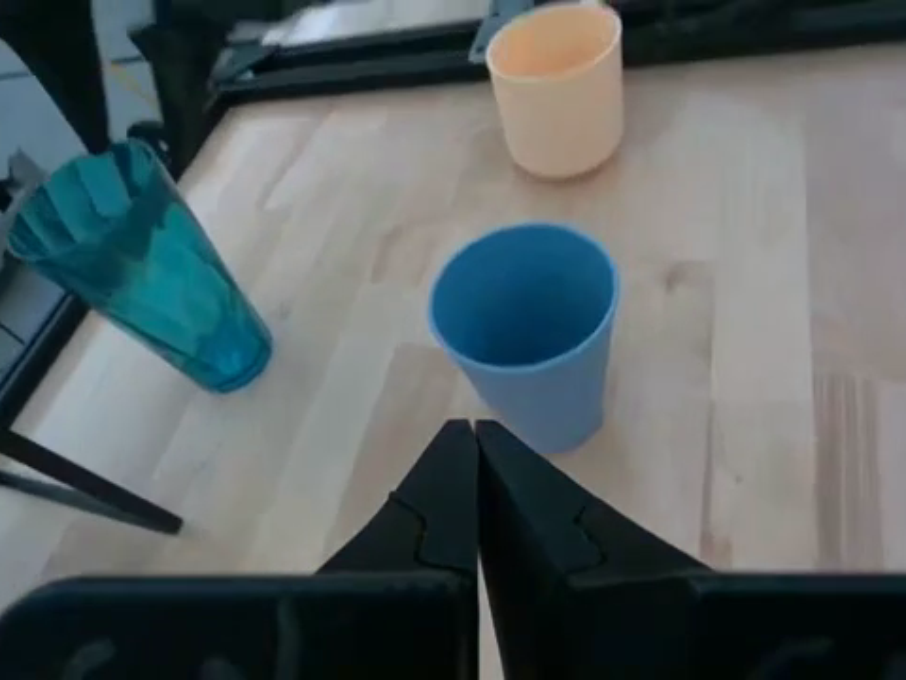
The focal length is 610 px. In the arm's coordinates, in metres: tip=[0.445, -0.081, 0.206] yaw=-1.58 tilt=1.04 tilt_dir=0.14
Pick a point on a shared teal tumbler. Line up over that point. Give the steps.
Shared teal tumbler: at (108, 235)
Spot straight below the gripper: (560, 675)
Error right in the image ≈ -0.185 m
Error up in the image ≈ 0.179 m
Image right, in the arm's axes = (cos(yaw), sin(yaw)) = (cos(-1.58), sin(-1.58)) = (-0.009, -1.000)
Image up, in the arm's axes = (-sin(yaw), cos(yaw)) = (1.000, -0.009)
Move = error right × image right + error up × image up = -0.185 × (-0.009, -1.000) + 0.179 × (1.000, -0.009) = (0.181, 0.183) m
Goal = tip + move = (0.445, -0.081) + (0.181, 0.183) = (0.626, 0.102) m
Length of the move = √(0.181² + 0.183²) = 0.257 m
Lined up before the move (within 0.02 m)? 0.257 ≥ 0.02, so no
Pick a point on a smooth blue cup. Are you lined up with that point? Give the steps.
Smooth blue cup: at (523, 293)
Spot straight below the gripper: (560, 675)
Error right in the image ≈ 0.011 m, after correcting for the viewing angle (in raw pixels, the point is left of the landing spot)
Error up in the image ≈ 0.160 m
Image right, in the arm's axes = (cos(yaw), sin(yaw)) = (cos(-1.58), sin(-1.58)) = (-0.009, -1.000)
Image up, in the arm's axes = (-sin(yaw), cos(yaw)) = (1.000, -0.009)
Move = error right × image right + error up × image up = 0.011 × (-0.009, -1.000) + 0.160 × (1.000, -0.009) = (0.160, -0.012) m
Goal = tip + move = (0.445, -0.081) + (0.160, -0.012) = (0.605, -0.093) m
Length of the move = √(0.160² + (-0.012)²) = 0.160 m
Lined up (within 0.02 m)? 0.160 ≥ 0.02, so no
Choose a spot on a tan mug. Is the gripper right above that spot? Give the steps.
Tan mug: at (553, 55)
Spot straight below the gripper: (560, 675)
Error right in the image ≈ 0.057 m
Error up in the image ≈ 0.375 m
Image right, in the arm's axes = (cos(yaw), sin(yaw)) = (cos(-1.58), sin(-1.58)) = (-0.009, -1.000)
Image up, in the arm's axes = (-sin(yaw), cos(yaw)) = (1.000, -0.009)
Move = error right × image right + error up × image up = 0.057 × (-0.009, -1.000) + 0.375 × (1.000, -0.009) = (0.374, -0.060) m
Goal = tip + move = (0.445, -0.081) + (0.374, -0.060) = (0.819, -0.141) m
Length of the move = √(0.374² + (-0.060)²) = 0.379 m
Lined up (within 0.02 m)? 0.379 ≥ 0.02, so no
